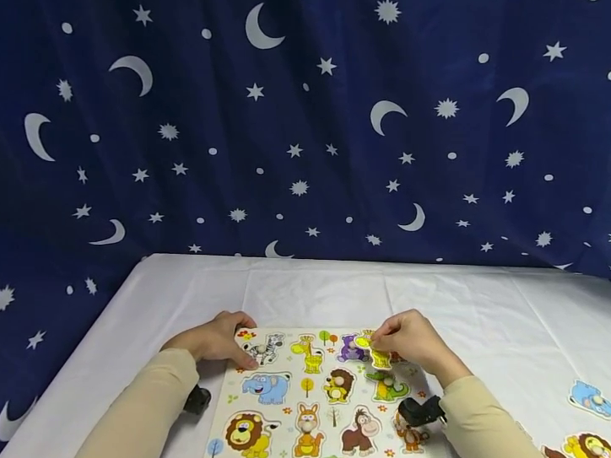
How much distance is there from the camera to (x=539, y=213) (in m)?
0.683

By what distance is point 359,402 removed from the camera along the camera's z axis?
21.89 inches

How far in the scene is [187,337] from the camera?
1.749 ft

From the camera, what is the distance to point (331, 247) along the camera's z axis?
82.2cm

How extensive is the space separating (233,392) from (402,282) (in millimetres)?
387

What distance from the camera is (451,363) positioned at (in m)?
0.474

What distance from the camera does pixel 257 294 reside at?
74.9 cm

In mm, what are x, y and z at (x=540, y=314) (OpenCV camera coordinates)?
(443, 179, 699)

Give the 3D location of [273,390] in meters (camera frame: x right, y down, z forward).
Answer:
(-0.043, 0.252, 0.576)

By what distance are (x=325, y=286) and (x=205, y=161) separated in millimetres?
345

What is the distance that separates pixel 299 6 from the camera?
1.723 feet

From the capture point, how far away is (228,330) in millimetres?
591

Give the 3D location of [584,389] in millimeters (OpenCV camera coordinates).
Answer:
(422, 270, 562)

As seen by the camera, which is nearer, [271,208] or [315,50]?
[315,50]

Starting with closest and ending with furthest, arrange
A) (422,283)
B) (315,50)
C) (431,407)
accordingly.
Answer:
(431,407), (315,50), (422,283)

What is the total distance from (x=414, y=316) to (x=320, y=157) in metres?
0.335

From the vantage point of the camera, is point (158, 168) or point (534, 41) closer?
point (534, 41)

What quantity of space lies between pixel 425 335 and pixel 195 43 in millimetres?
564

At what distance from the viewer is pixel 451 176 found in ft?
2.165

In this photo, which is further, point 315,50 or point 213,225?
point 213,225

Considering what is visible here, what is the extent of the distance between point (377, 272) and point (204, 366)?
0.384 m

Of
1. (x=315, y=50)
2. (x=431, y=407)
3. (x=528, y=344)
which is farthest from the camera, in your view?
(x=528, y=344)

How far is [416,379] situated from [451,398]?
0.138m
